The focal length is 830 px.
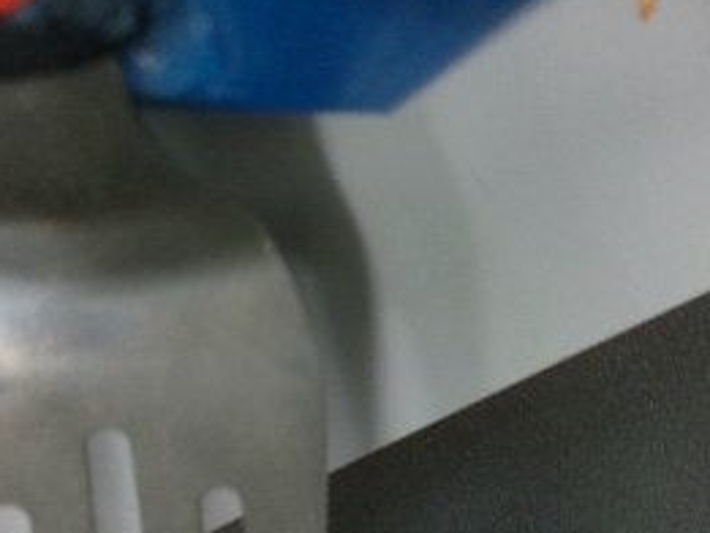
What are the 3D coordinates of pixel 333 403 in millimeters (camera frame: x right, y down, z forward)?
(-3, 19, 116)

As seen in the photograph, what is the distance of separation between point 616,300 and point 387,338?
30 mm

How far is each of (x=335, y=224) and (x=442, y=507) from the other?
0.221m

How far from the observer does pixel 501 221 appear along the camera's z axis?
0.323 ft

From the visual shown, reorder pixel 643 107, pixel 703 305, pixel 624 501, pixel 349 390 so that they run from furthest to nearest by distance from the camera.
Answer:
1. pixel 703 305
2. pixel 624 501
3. pixel 349 390
4. pixel 643 107

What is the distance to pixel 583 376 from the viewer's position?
12.07 inches

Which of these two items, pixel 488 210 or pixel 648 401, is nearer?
pixel 488 210

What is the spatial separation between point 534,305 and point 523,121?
0.027m

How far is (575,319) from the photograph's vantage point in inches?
4.28

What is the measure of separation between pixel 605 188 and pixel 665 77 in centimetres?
1.4

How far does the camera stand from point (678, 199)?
0.098 m

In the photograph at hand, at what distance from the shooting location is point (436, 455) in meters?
0.315

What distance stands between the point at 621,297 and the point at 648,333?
8.41 inches

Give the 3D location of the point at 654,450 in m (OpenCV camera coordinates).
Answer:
(0.100, 0.061, 0.274)

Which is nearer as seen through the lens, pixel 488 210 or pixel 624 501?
pixel 488 210

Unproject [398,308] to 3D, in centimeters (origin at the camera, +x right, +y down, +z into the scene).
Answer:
(0.6, 0.5, 10.5)

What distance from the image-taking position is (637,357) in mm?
301

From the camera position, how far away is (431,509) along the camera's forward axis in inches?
11.77

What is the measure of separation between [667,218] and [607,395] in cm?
21.0

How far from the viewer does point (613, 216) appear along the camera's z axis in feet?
0.325

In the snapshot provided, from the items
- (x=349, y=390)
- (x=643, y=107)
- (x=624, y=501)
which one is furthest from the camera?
(x=624, y=501)

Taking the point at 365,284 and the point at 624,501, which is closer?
the point at 365,284

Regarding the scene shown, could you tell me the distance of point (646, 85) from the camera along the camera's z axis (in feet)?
0.292
